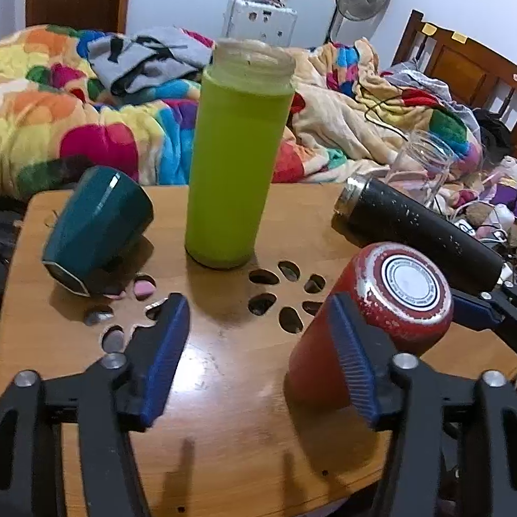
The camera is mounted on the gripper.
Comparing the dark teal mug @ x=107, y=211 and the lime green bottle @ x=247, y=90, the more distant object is the dark teal mug.
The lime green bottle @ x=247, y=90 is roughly 5.7 centimetres across.
